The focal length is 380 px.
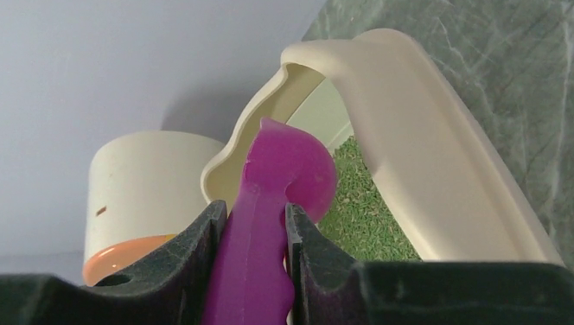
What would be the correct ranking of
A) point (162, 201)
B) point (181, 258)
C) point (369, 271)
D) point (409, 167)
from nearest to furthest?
point (369, 271) → point (181, 258) → point (409, 167) → point (162, 201)

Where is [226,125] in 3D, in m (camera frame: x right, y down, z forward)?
(-0.111, -0.066, 0.677)

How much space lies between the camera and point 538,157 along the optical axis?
27.7 centimetres

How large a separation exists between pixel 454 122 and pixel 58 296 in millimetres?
246

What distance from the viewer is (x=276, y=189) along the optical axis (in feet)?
0.53

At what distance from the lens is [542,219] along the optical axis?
0.890ft

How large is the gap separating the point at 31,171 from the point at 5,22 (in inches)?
12.34

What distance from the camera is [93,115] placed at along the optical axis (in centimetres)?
57.1

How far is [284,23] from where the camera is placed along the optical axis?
523mm

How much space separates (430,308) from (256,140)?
0.16m

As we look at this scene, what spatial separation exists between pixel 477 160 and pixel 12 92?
22.33 inches

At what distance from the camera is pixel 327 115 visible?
0.41 meters

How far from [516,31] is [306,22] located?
0.29m

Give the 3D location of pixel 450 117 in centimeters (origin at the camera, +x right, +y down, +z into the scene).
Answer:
(10.5, -2.9, 24.4)

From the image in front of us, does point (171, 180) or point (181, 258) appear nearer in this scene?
point (181, 258)

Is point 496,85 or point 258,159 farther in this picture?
point 496,85

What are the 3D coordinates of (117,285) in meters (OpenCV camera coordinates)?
(-0.032, 0.023, 0.069)

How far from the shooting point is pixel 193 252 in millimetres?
93

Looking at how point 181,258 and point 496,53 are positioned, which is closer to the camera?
point 181,258

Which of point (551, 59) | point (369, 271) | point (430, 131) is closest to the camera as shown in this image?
point (369, 271)

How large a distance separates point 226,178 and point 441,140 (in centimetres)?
24.2

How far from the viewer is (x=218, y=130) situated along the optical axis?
683 millimetres

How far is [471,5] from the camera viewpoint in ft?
1.09
